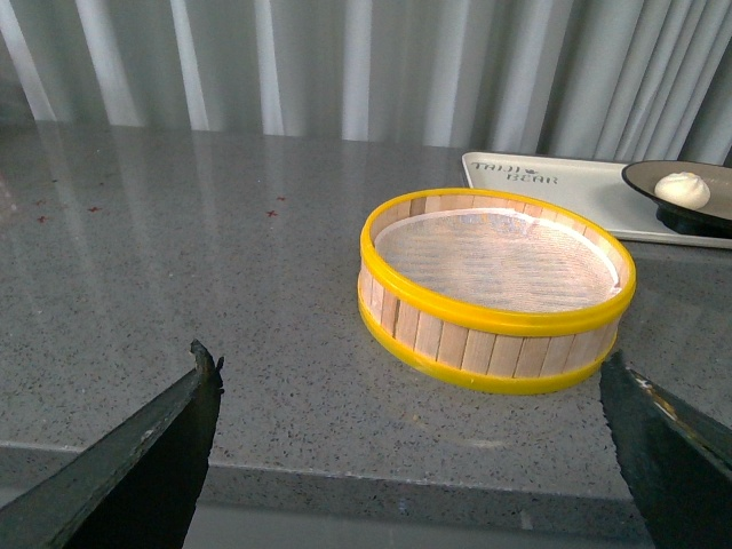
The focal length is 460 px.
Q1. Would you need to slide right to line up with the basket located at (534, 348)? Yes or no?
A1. yes

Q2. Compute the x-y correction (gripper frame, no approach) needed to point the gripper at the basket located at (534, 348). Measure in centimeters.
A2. 10.1 centimeters right, 11.6 centimeters down

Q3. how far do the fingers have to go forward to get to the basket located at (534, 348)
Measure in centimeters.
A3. 15.7 centimeters

